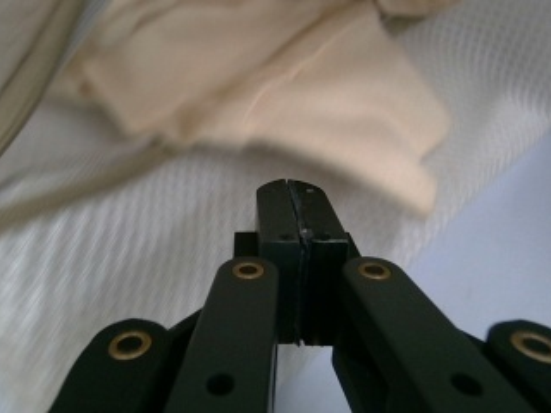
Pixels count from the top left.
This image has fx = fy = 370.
estimated depth of the surface at (x=322, y=215)	0.090m
3D dist the surface at (x=415, y=302) to the surface at (x=259, y=302)	0.027m
depth of the surface at (x=415, y=302)	0.066m
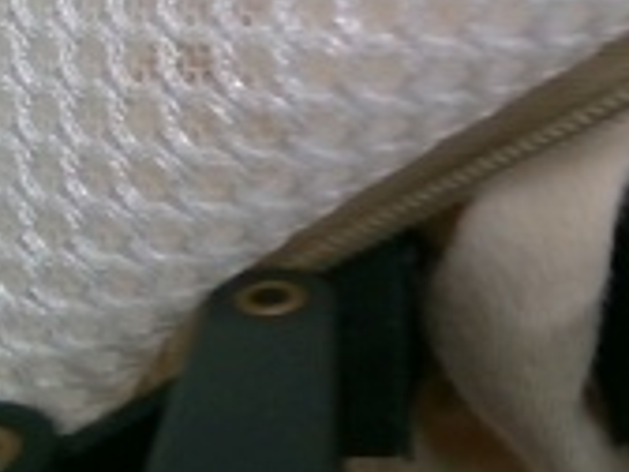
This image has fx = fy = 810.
estimated depth of the surface at (x=106, y=84)	0.076m
3D dist the surface at (x=323, y=320) to the surface at (x=391, y=54)	0.024m
depth of the surface at (x=503, y=170)	0.072m
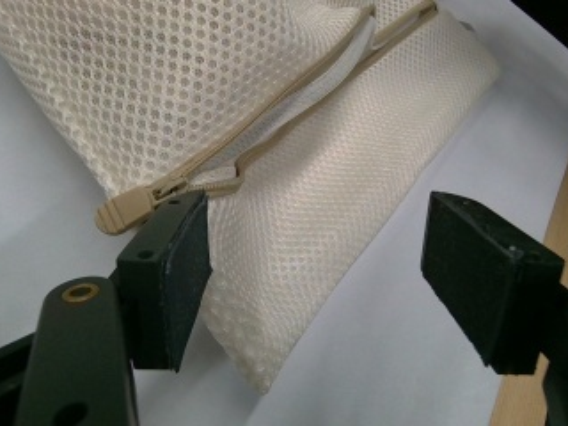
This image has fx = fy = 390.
estimated depth of the surface at (x=476, y=196)	0.230m
3D dist the surface at (x=116, y=370) to the surface at (x=306, y=52)	0.141m
depth of the surface at (x=540, y=29)	0.347m
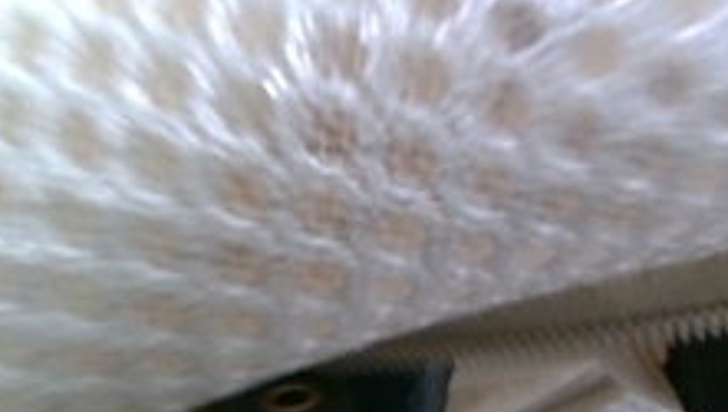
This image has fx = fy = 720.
estimated depth of the surface at (x=327, y=245)	0.071m
3D dist the surface at (x=360, y=37) to the surface at (x=660, y=44)	0.028m
depth of the surface at (x=660, y=44)	0.062m
